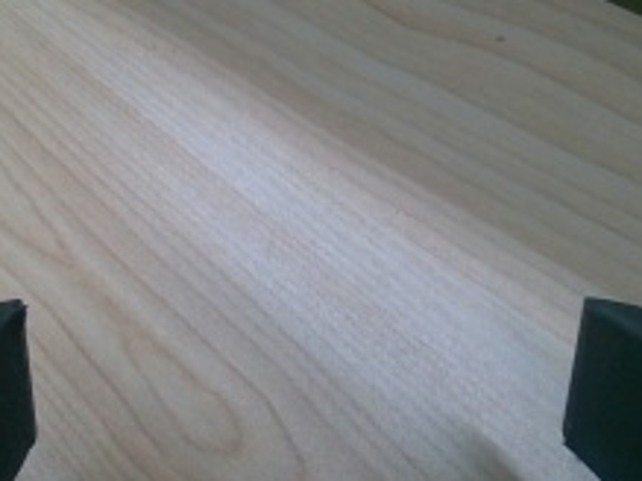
Pixel column 435, row 479 or pixel column 491, row 230: which one is nearer the camera?
=> Should be pixel column 435, row 479.
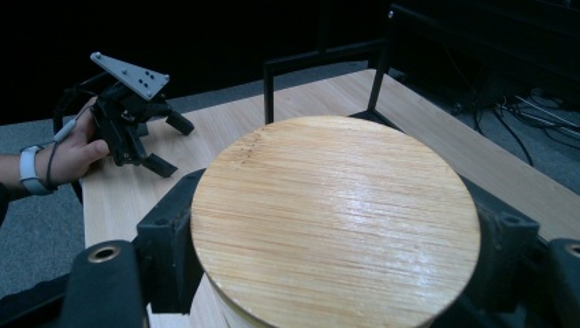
Pixel column 554, row 107 or pixel column 394, row 30: which one is nearer the camera?
=> Should be pixel column 394, row 30.
